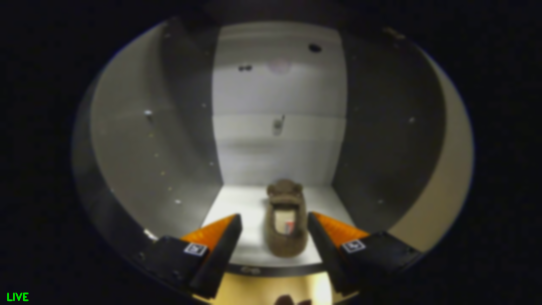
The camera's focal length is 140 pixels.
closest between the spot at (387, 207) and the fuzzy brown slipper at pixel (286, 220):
The spot at (387, 207)
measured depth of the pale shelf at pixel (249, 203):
33.2 centimetres
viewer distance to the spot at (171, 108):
15.9 centimetres
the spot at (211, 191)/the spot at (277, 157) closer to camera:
The spot at (211, 191)
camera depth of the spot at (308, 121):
32.1 centimetres
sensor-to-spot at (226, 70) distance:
26.4 centimetres
